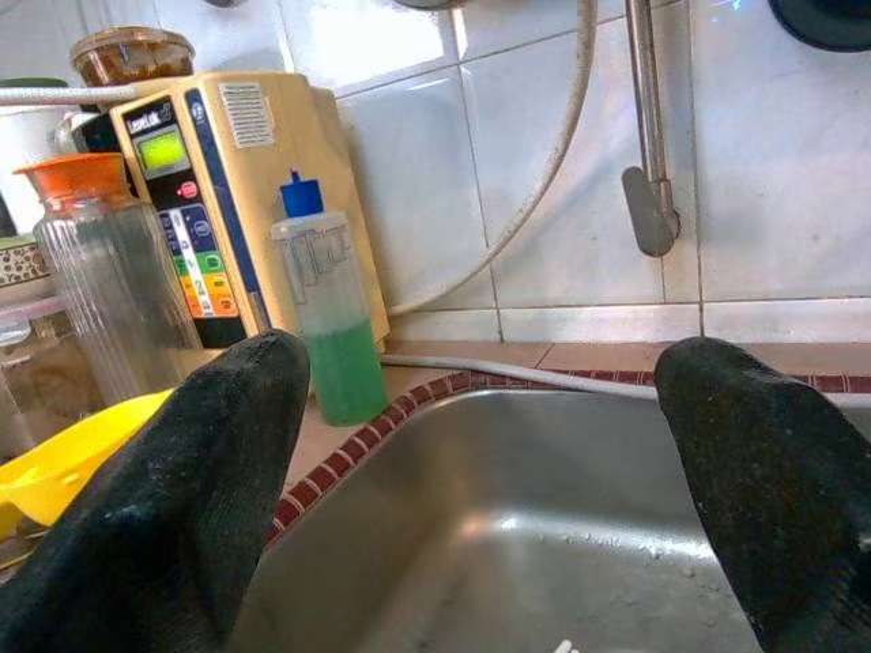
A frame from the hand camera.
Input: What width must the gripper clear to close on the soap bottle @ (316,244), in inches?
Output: roughly 2 inches
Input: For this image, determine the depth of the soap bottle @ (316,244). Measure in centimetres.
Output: roughly 40 centimetres
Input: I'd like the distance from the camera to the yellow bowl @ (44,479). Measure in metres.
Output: roughly 0.32 metres
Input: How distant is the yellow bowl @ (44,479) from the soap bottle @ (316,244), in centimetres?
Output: roughly 22 centimetres
